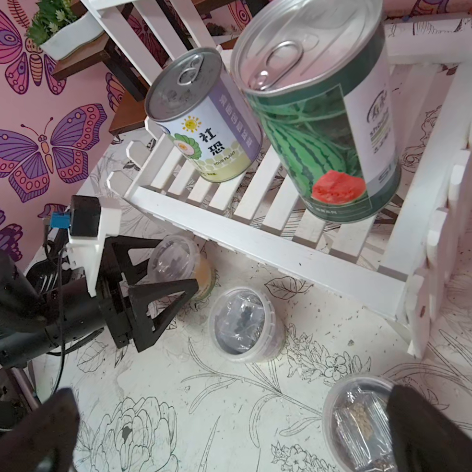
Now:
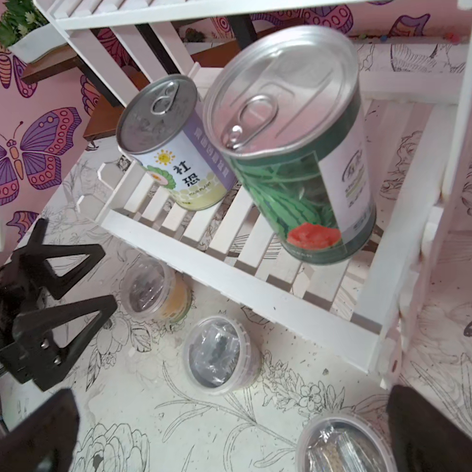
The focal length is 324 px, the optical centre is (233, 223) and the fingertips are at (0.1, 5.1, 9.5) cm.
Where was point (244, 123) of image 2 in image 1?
[270, 67]
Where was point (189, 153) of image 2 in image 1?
[214, 120]
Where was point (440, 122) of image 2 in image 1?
[464, 81]
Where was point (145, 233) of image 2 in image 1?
[172, 205]
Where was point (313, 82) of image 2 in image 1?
[338, 23]
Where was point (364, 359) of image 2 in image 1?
[391, 305]
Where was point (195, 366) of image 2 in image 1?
[221, 335]
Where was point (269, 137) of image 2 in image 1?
[295, 76]
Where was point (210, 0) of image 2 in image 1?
out of view
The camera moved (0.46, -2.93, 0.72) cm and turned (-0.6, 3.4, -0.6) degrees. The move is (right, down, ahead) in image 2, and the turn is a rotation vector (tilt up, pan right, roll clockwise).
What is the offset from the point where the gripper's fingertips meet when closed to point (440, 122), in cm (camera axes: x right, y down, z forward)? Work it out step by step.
Match in image 1: (464, 81)
Lens distortion: small
With the camera's turn undone = (464, 81) rotated by (0.6, -3.4, 0.6) degrees = (439, 85)
Shift in y = 85 - 122 = -37 px
Pixels from centre = 85 - 223 = -138 px
Depth = (focal length × move down - pixels from centre × move ahead) / shift = (324 × (-2.93) - (-138) × 0.72) / (-37) = (-949.32 - (-99.36)) / (-37) = -849.96 / (-37) = 23.0 cm
Right of the camera ≈ 14.7 cm
Down from the camera ≈ -6.7 cm
Offset = (right, down, depth) - fingertips = (14.7, -6.7, 23.0) - (0.1, 5.1, 9.5) = (14.6, -11.8, 13.5) cm
Between the fingers? no
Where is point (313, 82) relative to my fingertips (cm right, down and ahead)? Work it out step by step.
Match in image 1: (338, 23)
Lens distortion: small
With the camera's turn undone = (338, 23) rotated by (0.6, -3.4, 0.6) degrees = (320, 23)
Shift in y = 23 - 82 = -59 px
Pixels from centre = 23 - 223 = -200 px
Depth = (focal length × move down - pixels from centre × move ahead) / shift = (324 × (-2.93) - (-200) × 0.72) / (-59) = (-949.32 - (-144)) / (-59) = -805.32 / (-59) = 13.6 cm
Right of the camera ≈ 3.4 cm
Down from the camera ≈ -5.5 cm
Offset = (right, down, depth) - fingertips = (3.4, -5.5, 13.6) - (0.1, 5.1, 9.5) = (3.3, -10.6, 4.1) cm
Between the fingers? no
